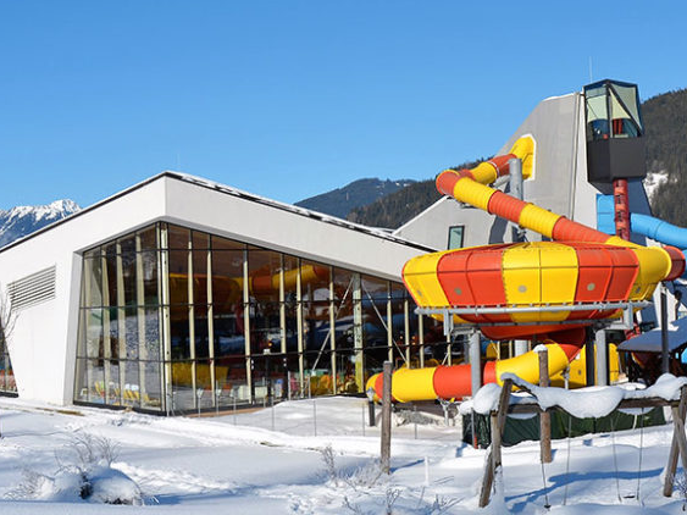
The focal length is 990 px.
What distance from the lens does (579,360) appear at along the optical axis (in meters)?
23.5

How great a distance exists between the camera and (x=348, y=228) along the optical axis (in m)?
29.8

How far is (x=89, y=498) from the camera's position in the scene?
11.0m

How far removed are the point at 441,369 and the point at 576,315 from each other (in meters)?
3.82

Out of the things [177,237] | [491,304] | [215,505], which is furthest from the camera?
[177,237]

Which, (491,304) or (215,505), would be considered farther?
(491,304)

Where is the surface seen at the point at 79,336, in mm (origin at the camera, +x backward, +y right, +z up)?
(-29679, -7759, -2320)

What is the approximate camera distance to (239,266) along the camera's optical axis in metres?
28.8

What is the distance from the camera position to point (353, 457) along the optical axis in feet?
62.7

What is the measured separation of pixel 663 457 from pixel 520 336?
7.16 m

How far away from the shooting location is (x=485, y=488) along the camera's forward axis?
10.9m

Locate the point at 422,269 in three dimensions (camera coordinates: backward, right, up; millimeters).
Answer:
(-21396, 1727, -251)

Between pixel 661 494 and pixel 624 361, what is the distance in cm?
1589

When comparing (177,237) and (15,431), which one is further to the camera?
(177,237)

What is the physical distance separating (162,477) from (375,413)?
33.8 feet

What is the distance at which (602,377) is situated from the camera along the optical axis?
21.7 meters

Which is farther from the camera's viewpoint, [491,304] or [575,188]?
[575,188]

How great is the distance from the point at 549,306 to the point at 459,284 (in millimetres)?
1934

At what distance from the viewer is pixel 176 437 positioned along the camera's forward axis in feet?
75.4

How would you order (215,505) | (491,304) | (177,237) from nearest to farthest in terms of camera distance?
(215,505)
(491,304)
(177,237)

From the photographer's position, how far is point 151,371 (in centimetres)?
2796

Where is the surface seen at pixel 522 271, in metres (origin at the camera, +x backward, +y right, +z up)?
(-19.85, 3.63, -0.28)

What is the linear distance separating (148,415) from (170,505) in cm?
1661
